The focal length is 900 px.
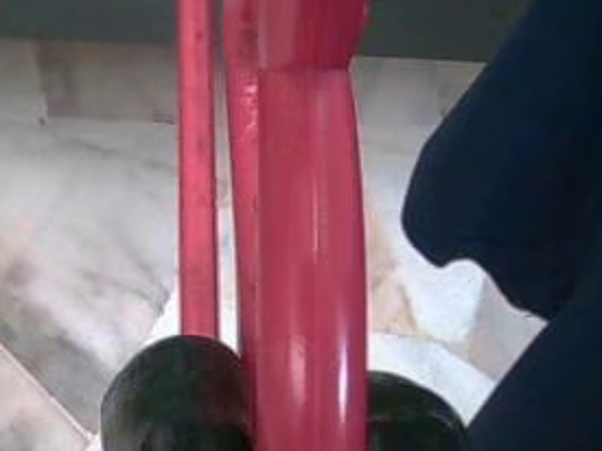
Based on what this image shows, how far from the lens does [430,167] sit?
1.240ft

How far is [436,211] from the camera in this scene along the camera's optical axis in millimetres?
378

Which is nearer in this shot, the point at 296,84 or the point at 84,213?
the point at 296,84

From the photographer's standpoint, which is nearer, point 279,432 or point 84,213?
point 279,432

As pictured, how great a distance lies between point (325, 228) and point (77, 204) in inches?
39.62

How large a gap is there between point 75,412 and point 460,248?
0.598 metres

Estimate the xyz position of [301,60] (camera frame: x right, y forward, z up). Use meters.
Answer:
(0.000, 0.071, 0.013)

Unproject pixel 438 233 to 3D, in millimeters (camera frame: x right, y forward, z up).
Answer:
(56, 381, -4)

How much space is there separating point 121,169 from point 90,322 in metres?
0.223

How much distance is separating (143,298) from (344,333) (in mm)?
915

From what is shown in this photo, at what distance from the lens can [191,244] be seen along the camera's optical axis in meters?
0.167

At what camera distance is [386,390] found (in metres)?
0.079

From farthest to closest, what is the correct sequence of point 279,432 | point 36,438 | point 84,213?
point 84,213 > point 36,438 > point 279,432

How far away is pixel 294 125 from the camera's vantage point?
7.1 centimetres

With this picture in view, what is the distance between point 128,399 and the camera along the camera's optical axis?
8.1 cm

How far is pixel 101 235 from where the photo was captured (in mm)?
1013

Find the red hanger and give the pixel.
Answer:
(309, 325)

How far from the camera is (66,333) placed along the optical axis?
928 millimetres
